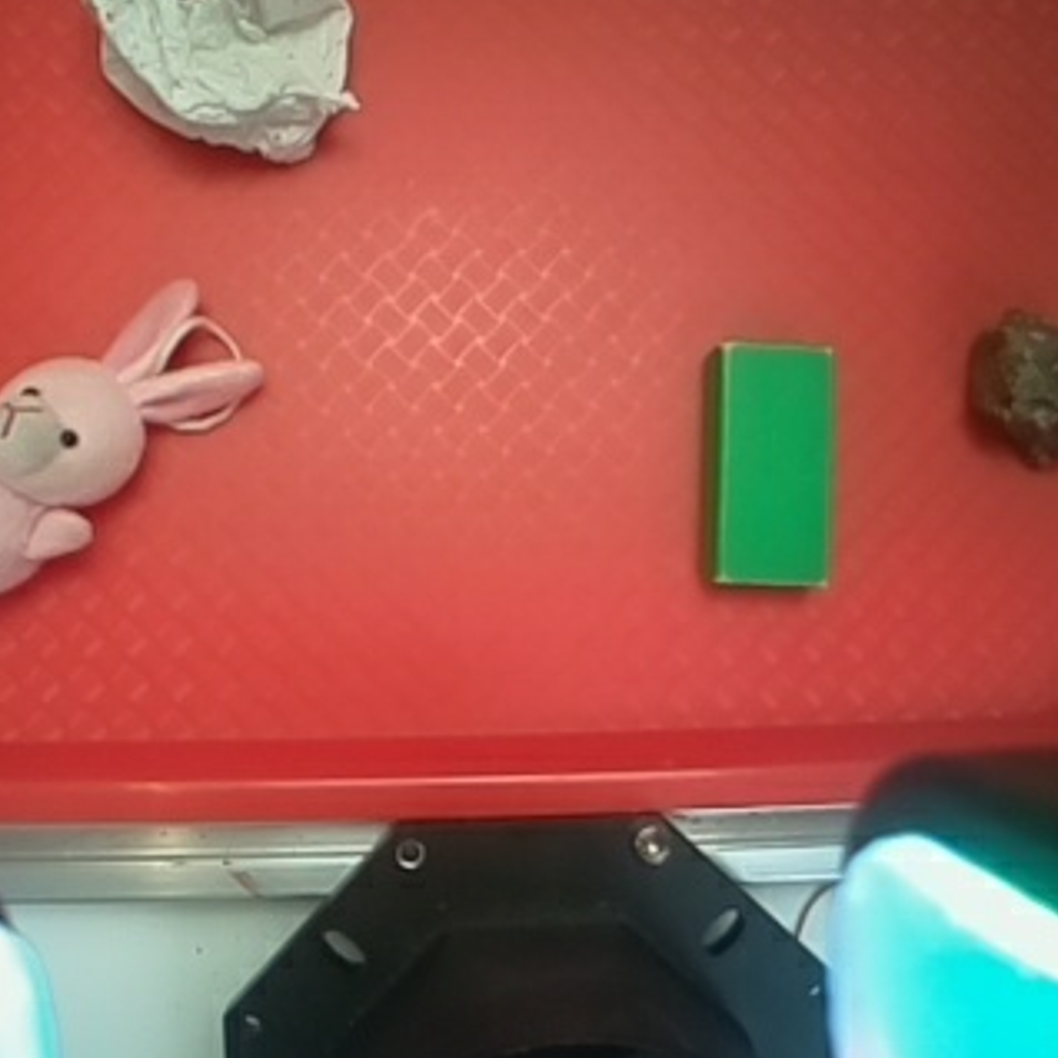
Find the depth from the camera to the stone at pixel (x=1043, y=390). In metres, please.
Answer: roughly 0.28 metres
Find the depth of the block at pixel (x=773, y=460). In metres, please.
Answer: roughly 0.28 metres
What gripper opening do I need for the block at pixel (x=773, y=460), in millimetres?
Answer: roughly 33 millimetres
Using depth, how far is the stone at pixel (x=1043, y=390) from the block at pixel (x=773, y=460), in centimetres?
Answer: roughly 7 centimetres
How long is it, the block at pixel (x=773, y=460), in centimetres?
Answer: roughly 6 centimetres
